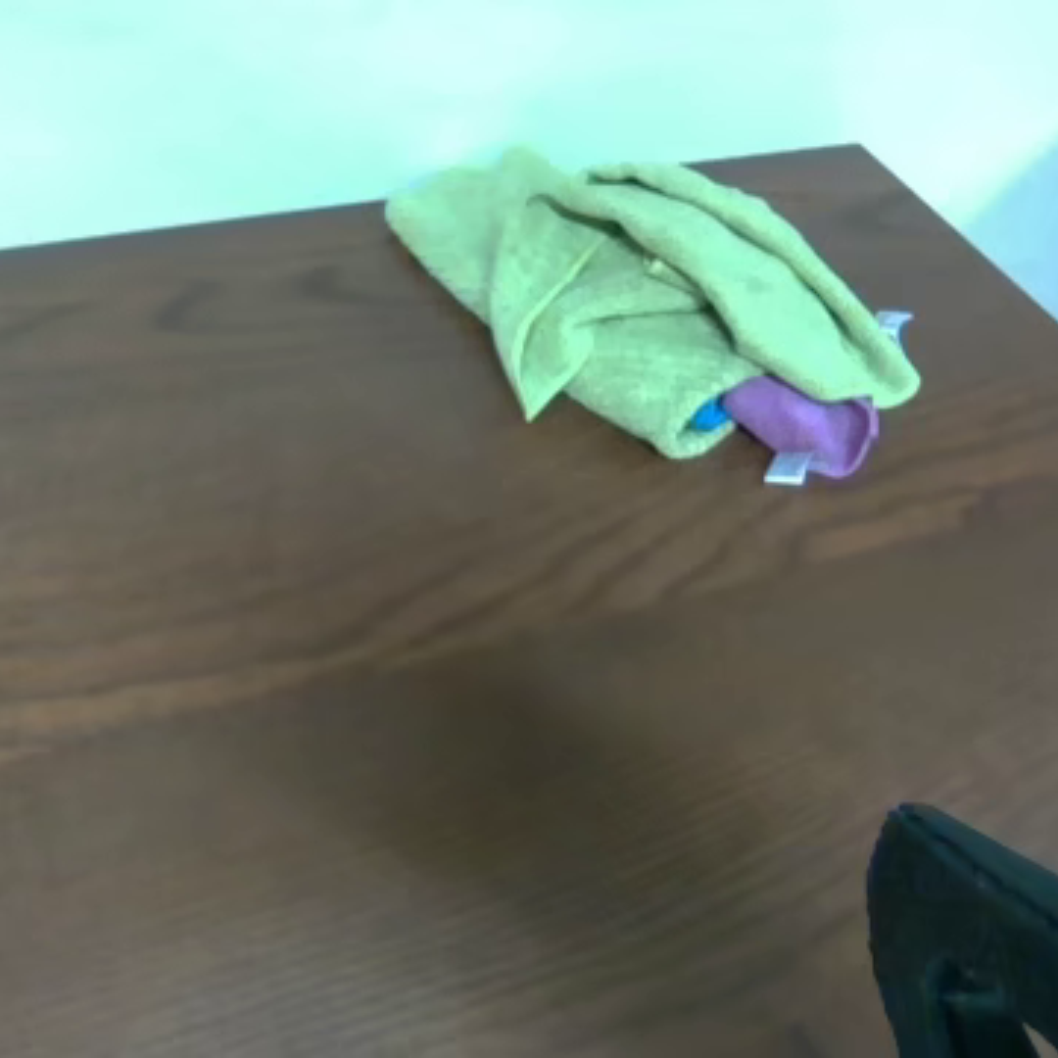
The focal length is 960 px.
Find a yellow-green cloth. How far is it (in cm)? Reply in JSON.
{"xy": [648, 289], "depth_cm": 49.8}
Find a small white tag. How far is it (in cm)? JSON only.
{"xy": [792, 465], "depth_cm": 49.3}
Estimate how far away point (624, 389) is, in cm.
49.6
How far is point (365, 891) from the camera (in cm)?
36.0
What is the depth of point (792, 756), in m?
0.405
